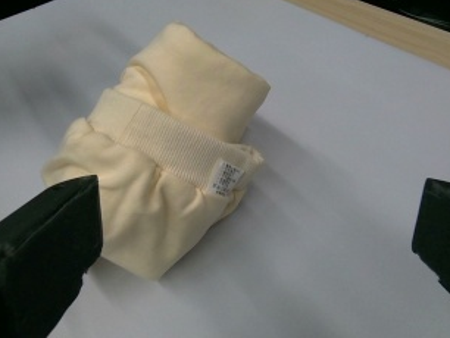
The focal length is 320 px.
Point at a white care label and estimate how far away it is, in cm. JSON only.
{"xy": [228, 174], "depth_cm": 18.5}
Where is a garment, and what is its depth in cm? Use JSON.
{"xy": [155, 140], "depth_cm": 17.2}
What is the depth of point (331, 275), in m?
0.196
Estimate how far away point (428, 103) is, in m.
0.276
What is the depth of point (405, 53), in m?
0.320
